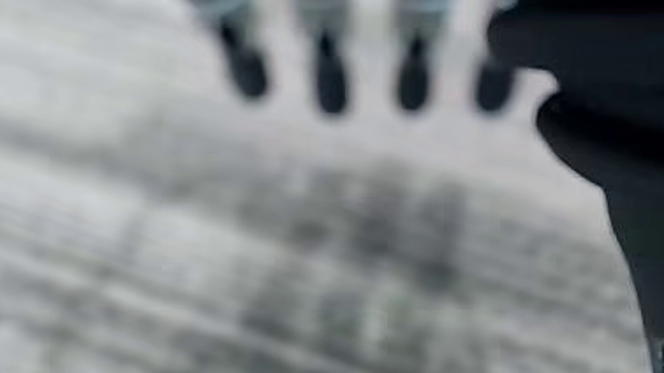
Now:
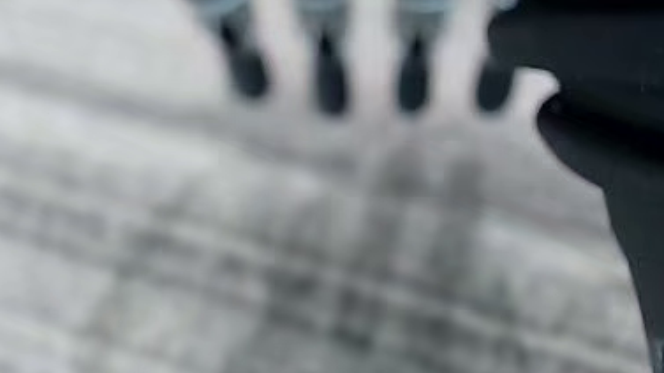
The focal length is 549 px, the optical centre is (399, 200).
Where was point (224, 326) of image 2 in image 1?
out of view
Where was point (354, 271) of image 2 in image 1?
[245, 328]
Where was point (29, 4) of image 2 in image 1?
out of view
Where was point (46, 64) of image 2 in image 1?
out of view
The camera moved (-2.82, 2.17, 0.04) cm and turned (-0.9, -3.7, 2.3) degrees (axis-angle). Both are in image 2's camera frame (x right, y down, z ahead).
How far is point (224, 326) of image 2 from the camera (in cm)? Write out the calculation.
In image 1: out of view, so can't triangulate
Depth: about 22.4 cm
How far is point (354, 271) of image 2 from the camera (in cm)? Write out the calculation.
In image 1: (245, 328)
Lens distortion: small
With the camera's turn undone = (245, 328) rotated by (0.9, 3.7, -2.3) degrees = (288, 322)
Parallax in x = 288 - 354 = -66 px
Pixels from centre = 288 - 399 = -111 px
Depth = (focal length * move right - pixels from centre * move ahead) / parallax = (549 * (-2.82) - (-111) * 0.04) / (-66) = (-1548.18 - (-4.44)) / (-66) = -1543.74 / (-66) = 23.4 cm
